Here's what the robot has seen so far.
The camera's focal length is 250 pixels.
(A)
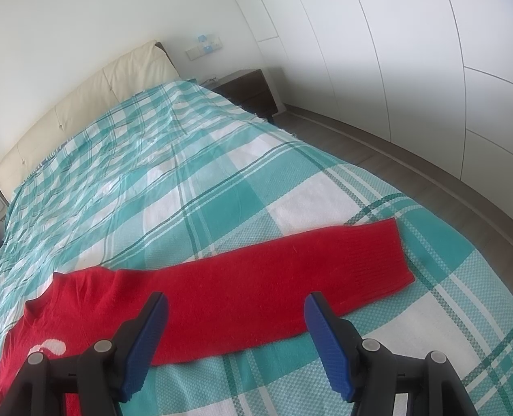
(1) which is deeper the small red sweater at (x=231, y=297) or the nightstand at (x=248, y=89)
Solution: the nightstand
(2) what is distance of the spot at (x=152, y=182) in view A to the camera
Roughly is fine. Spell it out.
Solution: forty-eight centimetres
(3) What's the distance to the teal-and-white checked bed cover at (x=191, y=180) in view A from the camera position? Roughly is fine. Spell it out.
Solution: thirty-nine centimetres
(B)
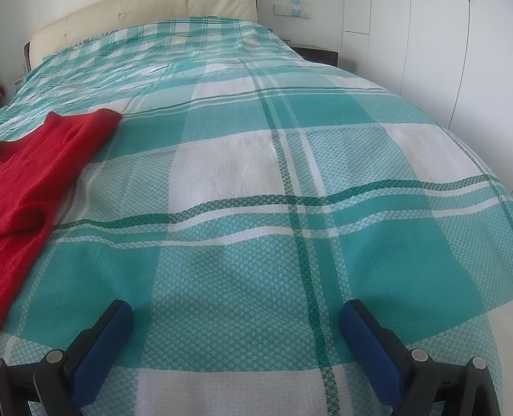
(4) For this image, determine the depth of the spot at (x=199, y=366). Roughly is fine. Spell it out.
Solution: seven centimetres
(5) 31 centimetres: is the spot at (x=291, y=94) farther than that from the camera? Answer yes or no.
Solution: no
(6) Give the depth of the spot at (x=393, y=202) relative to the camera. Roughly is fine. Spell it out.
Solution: thirteen centimetres
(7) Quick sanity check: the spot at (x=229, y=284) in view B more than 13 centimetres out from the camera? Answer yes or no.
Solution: no
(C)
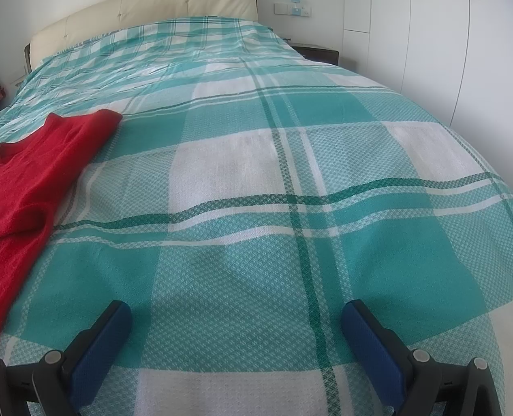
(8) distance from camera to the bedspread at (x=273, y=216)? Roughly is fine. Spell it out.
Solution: thirteen centimetres
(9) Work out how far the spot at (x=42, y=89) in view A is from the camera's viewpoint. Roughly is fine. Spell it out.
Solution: one hundred thirteen centimetres
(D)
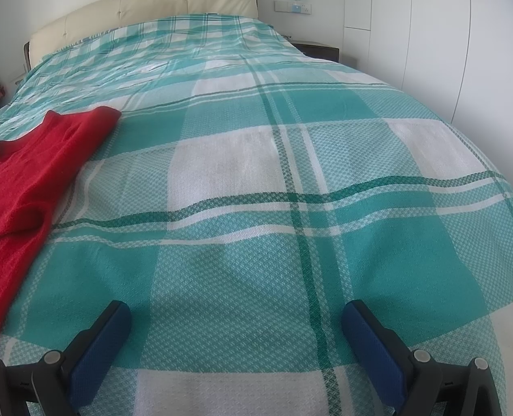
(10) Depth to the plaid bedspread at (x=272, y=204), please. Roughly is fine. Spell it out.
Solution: thirteen centimetres
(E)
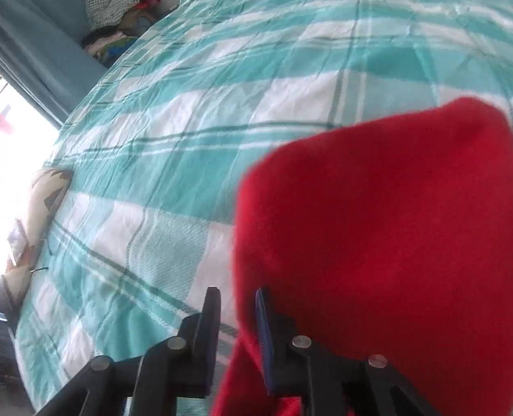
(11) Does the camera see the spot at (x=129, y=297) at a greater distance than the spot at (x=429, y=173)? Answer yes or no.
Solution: yes
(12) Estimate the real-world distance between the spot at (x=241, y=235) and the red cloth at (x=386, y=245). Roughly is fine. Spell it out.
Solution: eight centimetres
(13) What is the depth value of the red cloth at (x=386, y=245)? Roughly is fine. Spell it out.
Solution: twelve centimetres
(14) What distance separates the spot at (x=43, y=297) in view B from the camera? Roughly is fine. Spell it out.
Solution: nine centimetres
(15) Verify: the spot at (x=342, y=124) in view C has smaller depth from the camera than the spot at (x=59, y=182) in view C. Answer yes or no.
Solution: no
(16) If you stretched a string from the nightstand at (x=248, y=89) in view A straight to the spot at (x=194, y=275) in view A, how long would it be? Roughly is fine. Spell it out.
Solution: one hundred forty centimetres
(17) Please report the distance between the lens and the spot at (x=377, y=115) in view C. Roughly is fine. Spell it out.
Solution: twenty centimetres
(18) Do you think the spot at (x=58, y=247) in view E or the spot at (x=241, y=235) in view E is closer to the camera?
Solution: the spot at (x=241, y=235) in view E
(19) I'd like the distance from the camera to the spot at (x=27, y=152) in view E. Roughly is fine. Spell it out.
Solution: one hundred forty-seven centimetres
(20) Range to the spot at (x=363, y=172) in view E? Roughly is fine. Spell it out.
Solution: thirteen centimetres
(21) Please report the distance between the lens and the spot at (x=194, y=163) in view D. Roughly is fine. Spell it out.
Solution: sixteen centimetres
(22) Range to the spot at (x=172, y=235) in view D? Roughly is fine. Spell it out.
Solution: twelve centimetres
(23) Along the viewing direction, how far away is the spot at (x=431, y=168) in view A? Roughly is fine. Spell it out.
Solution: eighty-one centimetres
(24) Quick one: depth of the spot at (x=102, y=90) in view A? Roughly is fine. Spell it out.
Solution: one hundred twenty-three centimetres
